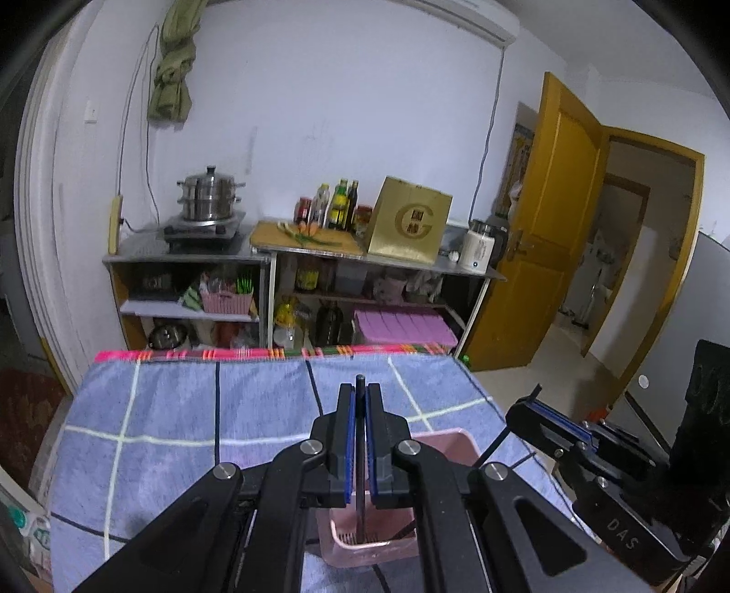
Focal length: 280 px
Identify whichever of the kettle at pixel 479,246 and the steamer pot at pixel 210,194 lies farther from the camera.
kettle

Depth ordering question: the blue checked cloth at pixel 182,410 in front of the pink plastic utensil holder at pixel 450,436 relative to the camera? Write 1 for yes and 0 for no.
0

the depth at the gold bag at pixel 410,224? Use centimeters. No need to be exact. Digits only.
105

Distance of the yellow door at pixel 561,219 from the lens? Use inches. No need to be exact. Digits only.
50

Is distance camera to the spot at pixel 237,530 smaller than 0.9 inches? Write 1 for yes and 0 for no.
0

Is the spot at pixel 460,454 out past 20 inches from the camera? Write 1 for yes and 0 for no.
0

